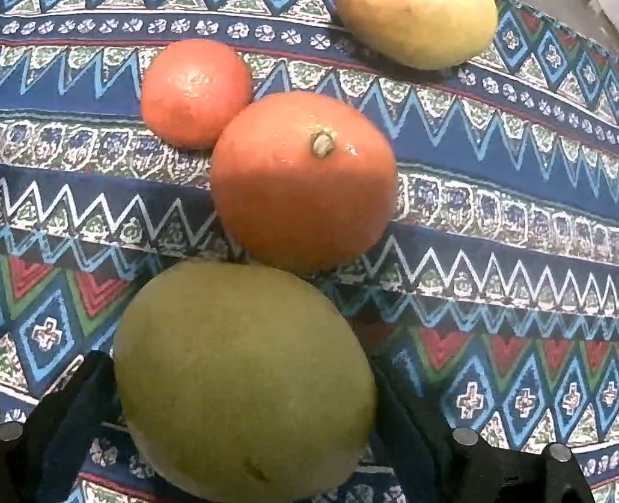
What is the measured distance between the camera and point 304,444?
7.9 centimetres

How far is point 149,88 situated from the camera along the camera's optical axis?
0.389ft

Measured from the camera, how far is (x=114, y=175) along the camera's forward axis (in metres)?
0.14

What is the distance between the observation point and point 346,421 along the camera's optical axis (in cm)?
8.6

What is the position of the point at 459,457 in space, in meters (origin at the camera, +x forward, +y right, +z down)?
(0.069, 0.036, 0.045)

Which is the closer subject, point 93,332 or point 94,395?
point 94,395

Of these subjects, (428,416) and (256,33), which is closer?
(428,416)

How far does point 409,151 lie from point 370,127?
2.49 inches

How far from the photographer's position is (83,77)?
147 millimetres

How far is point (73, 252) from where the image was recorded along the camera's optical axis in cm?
13.0

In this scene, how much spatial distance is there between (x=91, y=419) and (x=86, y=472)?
0.187 feet

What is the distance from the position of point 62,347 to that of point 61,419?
69 millimetres

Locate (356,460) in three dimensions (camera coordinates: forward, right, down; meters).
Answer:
(0.092, 0.016, 0.058)

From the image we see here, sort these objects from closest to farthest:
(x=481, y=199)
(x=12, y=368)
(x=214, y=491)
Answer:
(x=214, y=491)
(x=12, y=368)
(x=481, y=199)

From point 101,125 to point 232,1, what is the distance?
3.95 inches

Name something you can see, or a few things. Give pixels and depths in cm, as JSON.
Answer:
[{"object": "green mango", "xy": [244, 384], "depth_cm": 7.9}, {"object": "yellow mango", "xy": [416, 6], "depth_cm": 12.8}]

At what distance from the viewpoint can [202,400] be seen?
7.7 cm

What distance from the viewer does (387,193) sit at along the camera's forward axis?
4.38 inches
